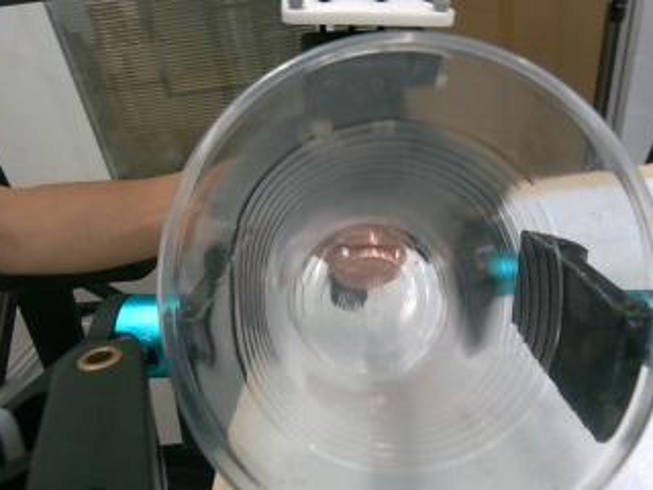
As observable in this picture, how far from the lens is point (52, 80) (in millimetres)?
2015

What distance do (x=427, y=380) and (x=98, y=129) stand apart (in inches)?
94.65

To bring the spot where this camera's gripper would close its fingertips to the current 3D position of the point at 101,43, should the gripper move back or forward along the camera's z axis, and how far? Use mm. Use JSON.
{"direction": "forward", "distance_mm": 1881}

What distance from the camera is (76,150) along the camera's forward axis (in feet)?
7.08

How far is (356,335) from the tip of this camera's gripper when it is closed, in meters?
0.02

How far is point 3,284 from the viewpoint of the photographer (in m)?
0.46

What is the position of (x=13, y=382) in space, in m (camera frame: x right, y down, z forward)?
(-0.954, 0.420, 1.378)

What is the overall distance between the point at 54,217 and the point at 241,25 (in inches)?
72.27

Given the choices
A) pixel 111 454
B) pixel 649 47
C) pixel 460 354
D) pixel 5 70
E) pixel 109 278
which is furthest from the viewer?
pixel 5 70

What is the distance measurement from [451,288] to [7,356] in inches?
65.63

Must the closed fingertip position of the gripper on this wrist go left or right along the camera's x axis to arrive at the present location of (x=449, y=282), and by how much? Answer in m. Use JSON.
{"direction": "right", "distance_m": 0.024}

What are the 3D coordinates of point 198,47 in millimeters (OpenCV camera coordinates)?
(-572, -887, 2010)

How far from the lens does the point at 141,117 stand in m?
2.15

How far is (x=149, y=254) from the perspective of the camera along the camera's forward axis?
0.43 m

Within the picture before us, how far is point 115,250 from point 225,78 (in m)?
1.85

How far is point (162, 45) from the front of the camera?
6.577 feet

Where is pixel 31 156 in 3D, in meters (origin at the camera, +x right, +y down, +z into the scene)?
(-1.376, -0.415, 2.110)

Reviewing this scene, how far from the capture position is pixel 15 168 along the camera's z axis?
210.8 centimetres

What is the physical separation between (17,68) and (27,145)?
1.106ft

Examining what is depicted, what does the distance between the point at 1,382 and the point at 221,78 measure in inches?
57.89

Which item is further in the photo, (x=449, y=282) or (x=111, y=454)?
(x=449, y=282)

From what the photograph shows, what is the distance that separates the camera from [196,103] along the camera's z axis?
2.13 meters

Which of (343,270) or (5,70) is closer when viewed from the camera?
(343,270)

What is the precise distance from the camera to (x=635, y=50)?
168.0 centimetres

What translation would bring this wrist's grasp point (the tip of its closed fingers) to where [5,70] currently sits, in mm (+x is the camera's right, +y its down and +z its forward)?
(-1395, -758, 1834)

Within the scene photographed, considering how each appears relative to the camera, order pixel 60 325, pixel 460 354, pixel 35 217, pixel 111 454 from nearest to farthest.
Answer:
pixel 111 454, pixel 460 354, pixel 35 217, pixel 60 325

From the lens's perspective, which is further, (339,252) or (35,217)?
(35,217)
